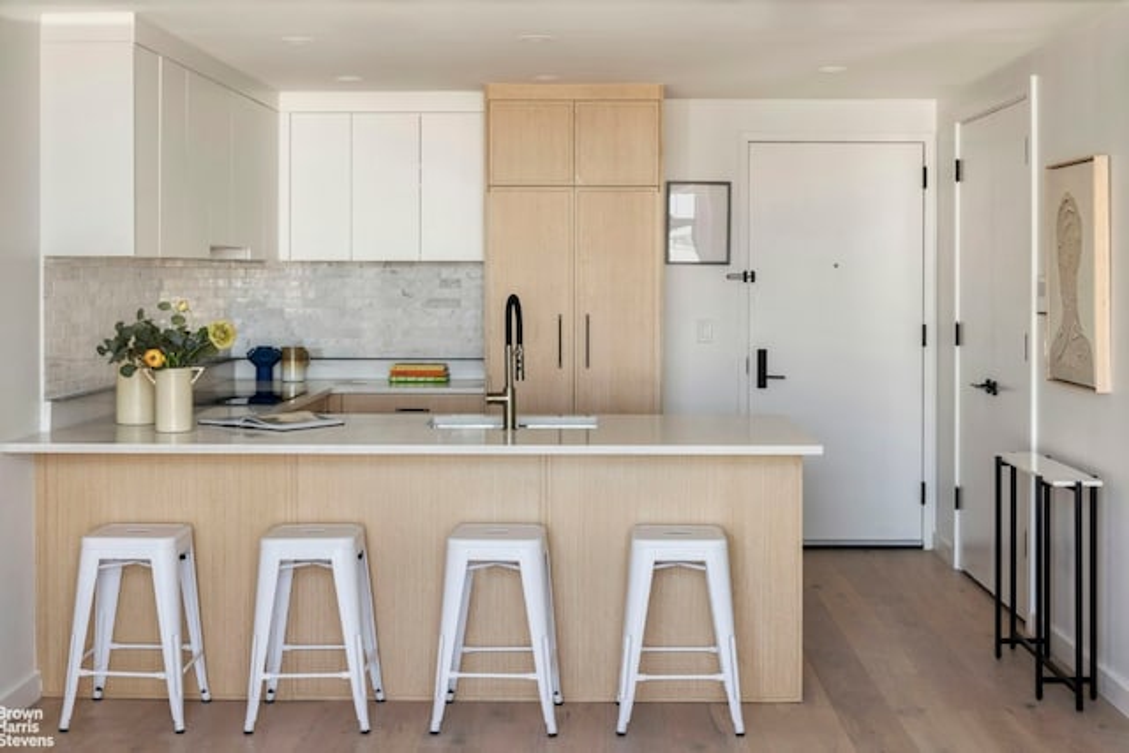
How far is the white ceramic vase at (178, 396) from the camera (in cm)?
452.0
